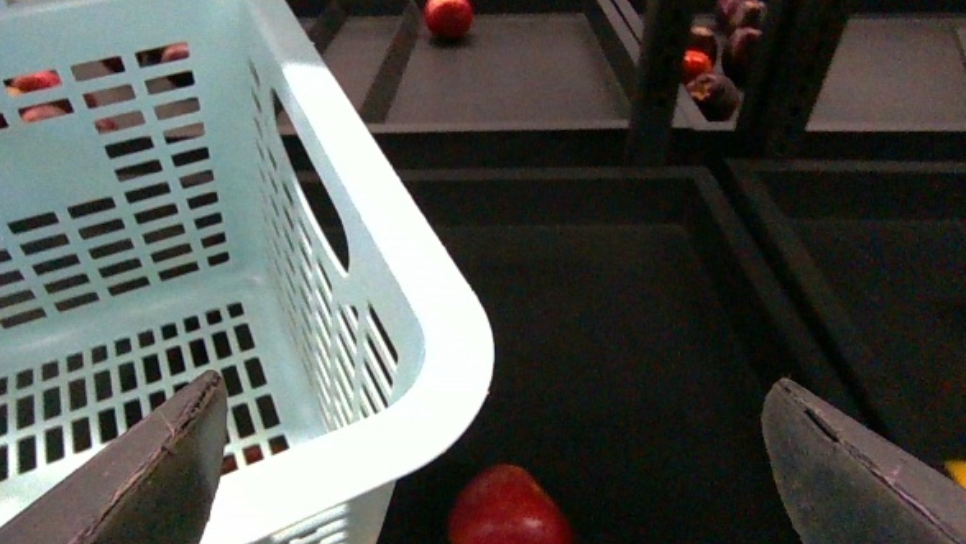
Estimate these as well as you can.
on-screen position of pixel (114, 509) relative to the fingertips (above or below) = Below.
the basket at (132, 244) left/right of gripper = Left.
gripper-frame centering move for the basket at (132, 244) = Left by 19 centimeters, then down by 12 centimeters.
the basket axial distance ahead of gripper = 26 centimeters.
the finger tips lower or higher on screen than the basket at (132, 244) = Lower.
